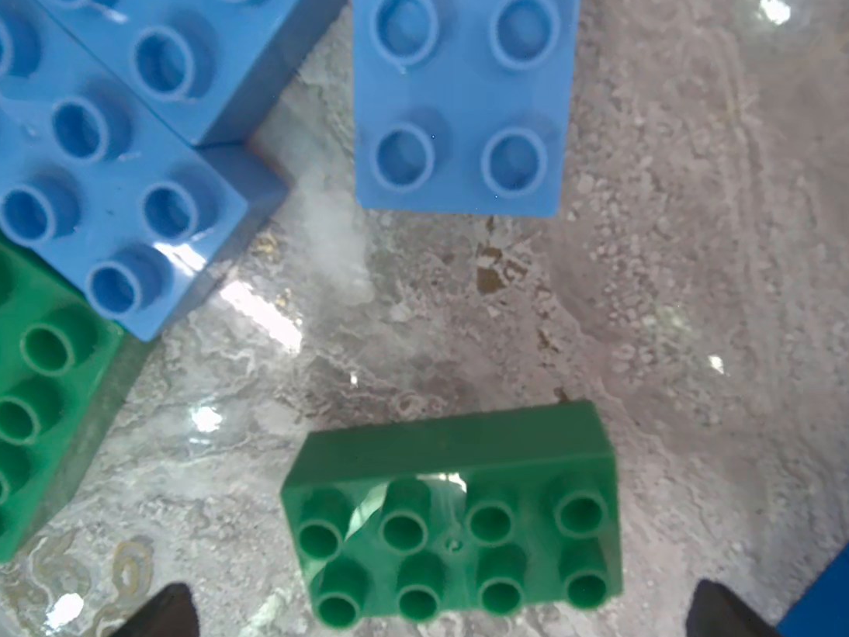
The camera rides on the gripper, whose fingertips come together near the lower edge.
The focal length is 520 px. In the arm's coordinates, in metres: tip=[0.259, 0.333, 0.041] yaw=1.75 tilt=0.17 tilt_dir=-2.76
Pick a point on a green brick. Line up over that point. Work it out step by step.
Green brick: pixel (460, 511)
Spot straight below the gripper: (441, 590)
Gap right in the image ≈ 0.004 m
Gap up in the image ≈ 0.016 m
Image right, in the arm's axes = (cos(yaw), sin(yaw)) = (cos(1.75), sin(1.75)) = (-0.178, 0.984)
Image up, in the arm's axes = (-sin(yaw), cos(yaw)) = (-0.984, -0.178)
Move = gap right * image right + gap up * image up = 0.004 * (-0.178, 0.984) + 0.016 * (-0.984, -0.178) = (-0.016, 0.001) m
New position = tip + move = (0.259, 0.333) + (-0.016, 0.001) = (0.243, 0.334) m
Distance to move = sqrt((-0.016)^2 + 0.001^2) = 0.016 m
Already lined up (within 0.02 m)? 0.016 < 0.02, so yes
